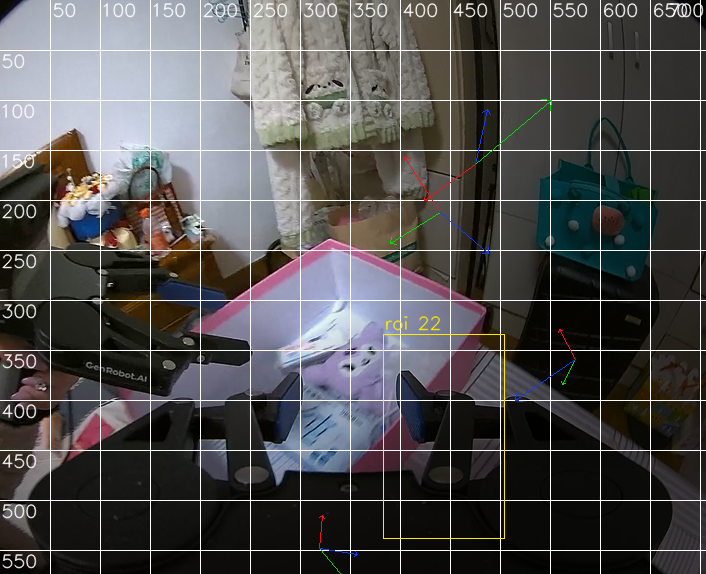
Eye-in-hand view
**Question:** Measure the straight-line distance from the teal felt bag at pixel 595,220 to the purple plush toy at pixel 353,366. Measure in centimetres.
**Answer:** 62.1

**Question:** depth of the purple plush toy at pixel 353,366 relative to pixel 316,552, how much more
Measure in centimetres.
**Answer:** 29.4

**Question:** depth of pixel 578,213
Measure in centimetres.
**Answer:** 59.1

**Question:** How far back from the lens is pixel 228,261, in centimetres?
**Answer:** 152.3

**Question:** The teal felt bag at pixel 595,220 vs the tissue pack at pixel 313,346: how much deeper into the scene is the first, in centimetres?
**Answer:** 19.0

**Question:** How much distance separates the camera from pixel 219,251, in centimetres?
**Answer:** 146.3

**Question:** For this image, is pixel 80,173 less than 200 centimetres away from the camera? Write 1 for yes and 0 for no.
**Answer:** 1

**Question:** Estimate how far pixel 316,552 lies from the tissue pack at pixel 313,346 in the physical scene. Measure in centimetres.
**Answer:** 31.7

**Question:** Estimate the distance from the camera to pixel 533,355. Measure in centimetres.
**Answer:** 84.8

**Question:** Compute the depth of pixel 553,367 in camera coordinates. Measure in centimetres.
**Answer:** 81.5

